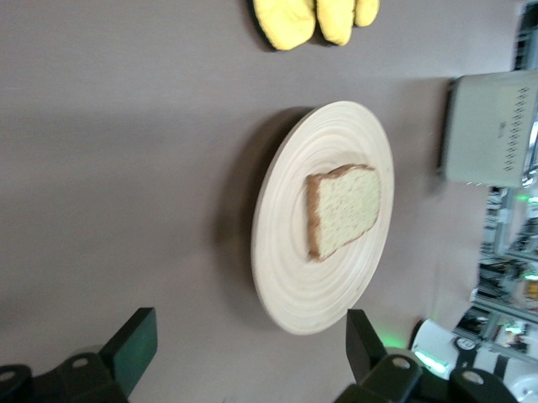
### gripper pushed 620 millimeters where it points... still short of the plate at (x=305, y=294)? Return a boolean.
false

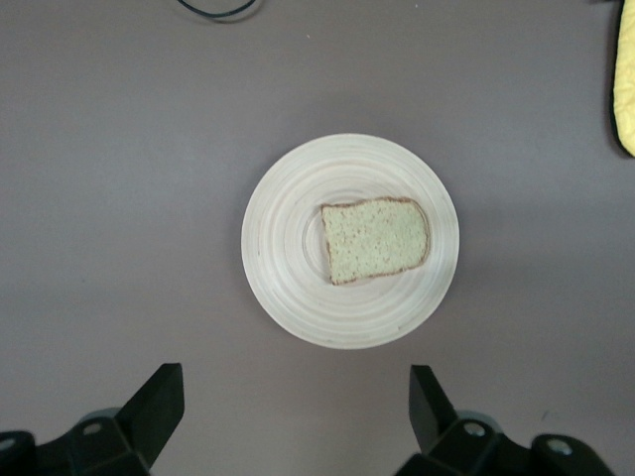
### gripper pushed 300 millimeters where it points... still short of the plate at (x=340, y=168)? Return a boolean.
true

